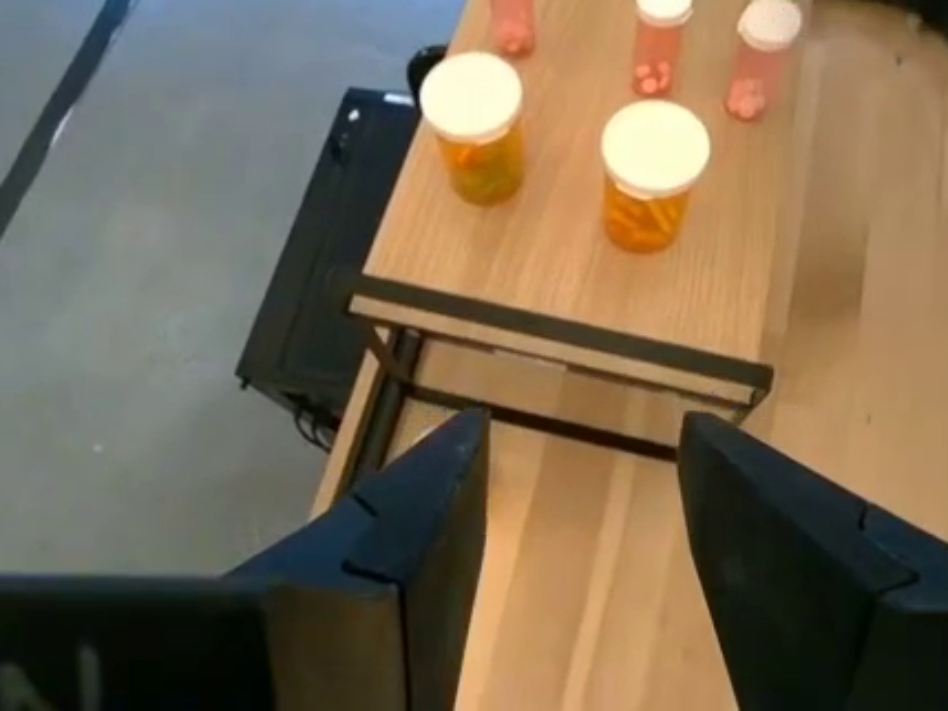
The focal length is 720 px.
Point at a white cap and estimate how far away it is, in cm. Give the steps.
Pixel: (469, 93)
Endpoints: (420, 98), (520, 98)
Size in pixels = 520 − 420 = 100 px
Real size ≈ 4.7 cm
Depth = focal length × real size / size in pixels = 720 × 4.7 / 100 = 33.8 cm
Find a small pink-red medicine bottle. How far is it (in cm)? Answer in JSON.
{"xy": [770, 23], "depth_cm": 34.3}
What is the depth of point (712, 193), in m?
0.377
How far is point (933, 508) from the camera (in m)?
0.442
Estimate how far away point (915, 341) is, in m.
0.486
